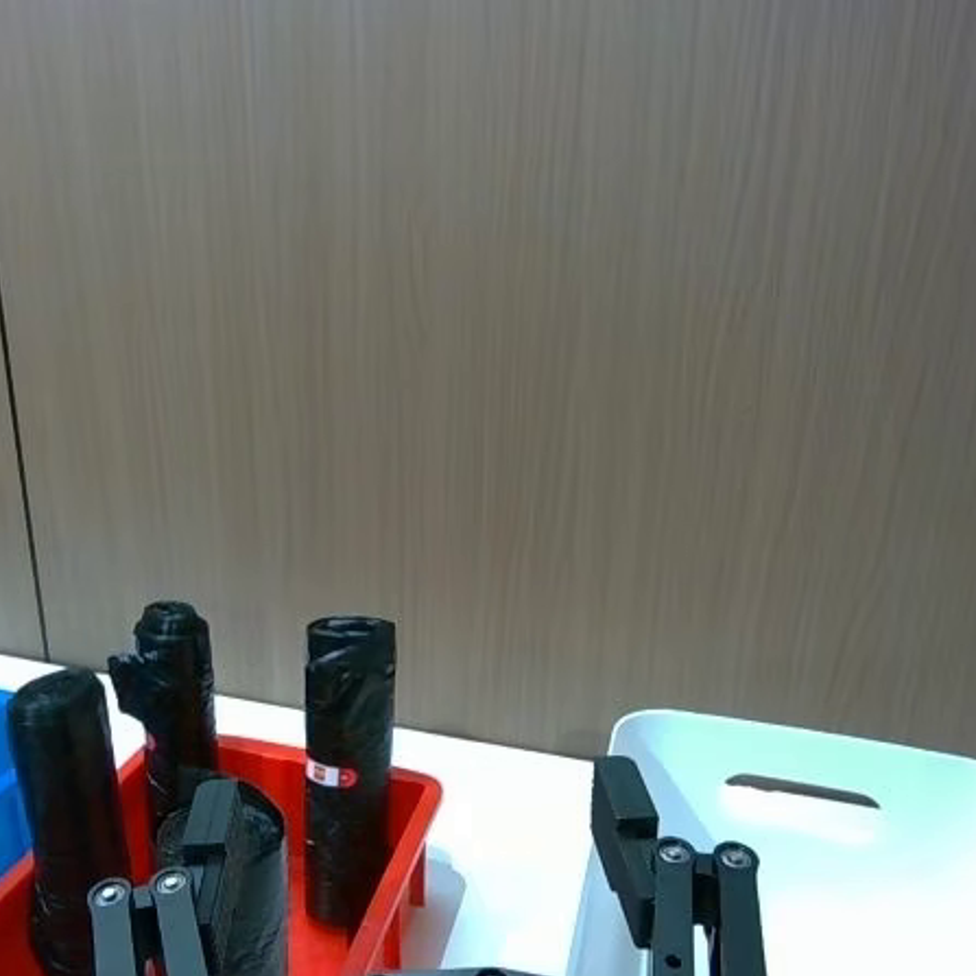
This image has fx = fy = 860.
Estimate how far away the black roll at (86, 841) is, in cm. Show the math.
True size ≈ 3.9 cm
Endpoints: (33, 847), (124, 838)
Size in pixels = √((124 - 33)² + (847 - 838)²) = 91 px
Depth = focal length · true size / size in pixels = 860 · 3.9 / 91 = 36.9 cm
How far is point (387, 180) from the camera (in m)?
0.543
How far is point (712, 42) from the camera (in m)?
0.466
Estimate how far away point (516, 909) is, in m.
0.480
